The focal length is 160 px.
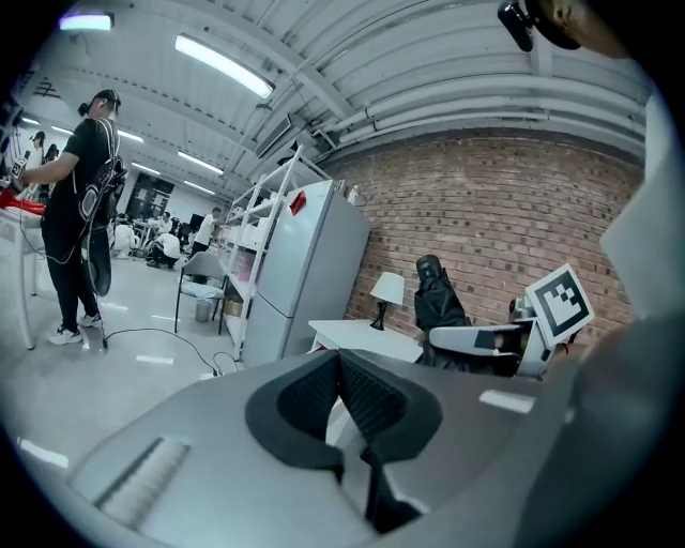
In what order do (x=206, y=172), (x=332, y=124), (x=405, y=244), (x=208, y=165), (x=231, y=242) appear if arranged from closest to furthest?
(x=405, y=244), (x=332, y=124), (x=231, y=242), (x=208, y=165), (x=206, y=172)

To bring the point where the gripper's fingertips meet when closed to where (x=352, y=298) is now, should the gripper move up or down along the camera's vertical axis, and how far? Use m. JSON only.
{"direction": "down", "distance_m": 0.167}

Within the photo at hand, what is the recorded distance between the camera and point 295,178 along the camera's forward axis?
5.180ft

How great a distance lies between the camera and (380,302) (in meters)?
1.033

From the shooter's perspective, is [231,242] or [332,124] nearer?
[332,124]

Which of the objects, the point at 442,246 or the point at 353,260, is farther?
the point at 353,260

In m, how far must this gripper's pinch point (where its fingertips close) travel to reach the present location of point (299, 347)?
1.019

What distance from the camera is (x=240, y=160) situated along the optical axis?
3.018 metres

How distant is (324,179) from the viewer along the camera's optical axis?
1.561 metres

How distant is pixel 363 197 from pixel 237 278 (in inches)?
64.60

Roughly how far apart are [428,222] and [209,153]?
15.716ft

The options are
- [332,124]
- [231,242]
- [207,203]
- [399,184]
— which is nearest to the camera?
[399,184]

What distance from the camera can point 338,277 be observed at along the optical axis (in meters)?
1.134

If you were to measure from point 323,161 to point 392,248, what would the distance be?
6.524ft

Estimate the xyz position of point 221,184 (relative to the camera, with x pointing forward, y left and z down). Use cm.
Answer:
(387.7, 363.8, -266.4)

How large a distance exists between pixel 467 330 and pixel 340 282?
40.62 inches

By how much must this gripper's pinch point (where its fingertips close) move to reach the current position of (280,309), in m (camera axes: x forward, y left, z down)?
(0.817, 0.370, 0.174)

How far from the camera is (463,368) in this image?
0.137 metres

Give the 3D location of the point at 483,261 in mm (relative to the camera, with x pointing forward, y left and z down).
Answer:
(804, -874, -65)

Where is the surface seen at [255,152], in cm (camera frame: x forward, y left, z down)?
(237.9, 158.9, -222.4)

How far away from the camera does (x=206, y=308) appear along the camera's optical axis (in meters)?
1.594

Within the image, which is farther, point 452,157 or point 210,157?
point 210,157

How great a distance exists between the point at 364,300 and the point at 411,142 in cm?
163.1

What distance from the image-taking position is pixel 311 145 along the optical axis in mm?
1893

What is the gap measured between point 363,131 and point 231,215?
310.7 cm

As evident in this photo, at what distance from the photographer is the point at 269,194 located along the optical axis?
7.253ft

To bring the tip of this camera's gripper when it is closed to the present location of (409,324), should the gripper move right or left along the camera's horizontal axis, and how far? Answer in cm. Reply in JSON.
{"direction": "right", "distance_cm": 45.5}
